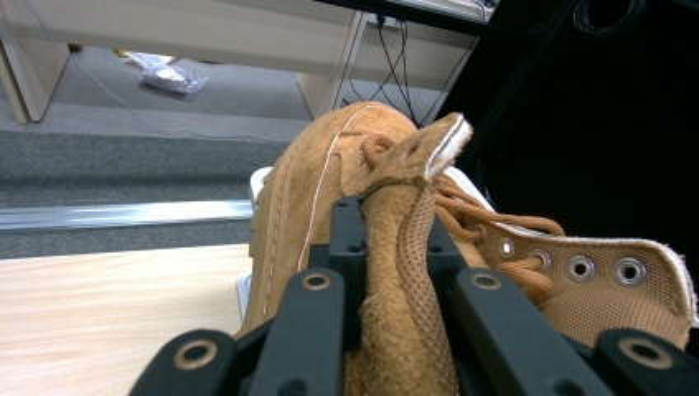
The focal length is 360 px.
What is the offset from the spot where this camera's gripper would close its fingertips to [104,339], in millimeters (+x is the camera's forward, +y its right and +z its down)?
(232, -247, 129)

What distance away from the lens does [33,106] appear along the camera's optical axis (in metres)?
1.236

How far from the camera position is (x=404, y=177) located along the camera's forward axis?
0.095 meters

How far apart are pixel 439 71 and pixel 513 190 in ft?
2.181

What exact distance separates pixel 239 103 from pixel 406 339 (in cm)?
177.5

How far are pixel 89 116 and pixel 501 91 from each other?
148.7 cm

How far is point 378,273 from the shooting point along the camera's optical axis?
8.0cm

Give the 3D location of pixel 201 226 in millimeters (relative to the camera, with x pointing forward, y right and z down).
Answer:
(1171, -481, 93)

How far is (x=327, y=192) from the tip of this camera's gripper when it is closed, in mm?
36

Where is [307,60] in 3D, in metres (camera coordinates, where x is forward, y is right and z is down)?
(1.464, -0.169, -0.565)

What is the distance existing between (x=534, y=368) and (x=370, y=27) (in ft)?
4.813

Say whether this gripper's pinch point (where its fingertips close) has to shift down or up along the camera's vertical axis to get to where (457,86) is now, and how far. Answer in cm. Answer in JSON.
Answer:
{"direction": "up", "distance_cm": 40.0}

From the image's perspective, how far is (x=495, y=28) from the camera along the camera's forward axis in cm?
101.1

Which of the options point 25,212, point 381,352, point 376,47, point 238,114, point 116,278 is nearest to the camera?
point 381,352

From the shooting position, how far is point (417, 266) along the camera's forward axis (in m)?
0.080

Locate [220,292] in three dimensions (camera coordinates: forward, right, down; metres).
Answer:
(0.412, -0.148, 0.109)

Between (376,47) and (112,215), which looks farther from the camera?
(376,47)

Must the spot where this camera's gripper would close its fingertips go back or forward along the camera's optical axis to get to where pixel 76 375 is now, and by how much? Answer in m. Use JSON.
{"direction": "forward", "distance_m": 0.206}

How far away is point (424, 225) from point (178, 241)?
116.7cm

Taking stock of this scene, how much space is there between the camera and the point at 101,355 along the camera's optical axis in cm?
33.6

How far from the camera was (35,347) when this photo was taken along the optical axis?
0.327 metres

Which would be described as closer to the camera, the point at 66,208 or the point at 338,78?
the point at 66,208

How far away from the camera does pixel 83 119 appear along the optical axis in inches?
52.40

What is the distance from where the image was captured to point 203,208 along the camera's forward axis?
120.0 cm

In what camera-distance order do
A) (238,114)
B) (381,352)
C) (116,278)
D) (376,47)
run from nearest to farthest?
(381,352) → (116,278) → (376,47) → (238,114)

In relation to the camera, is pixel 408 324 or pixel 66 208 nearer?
pixel 408 324

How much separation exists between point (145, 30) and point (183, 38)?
11.8 cm
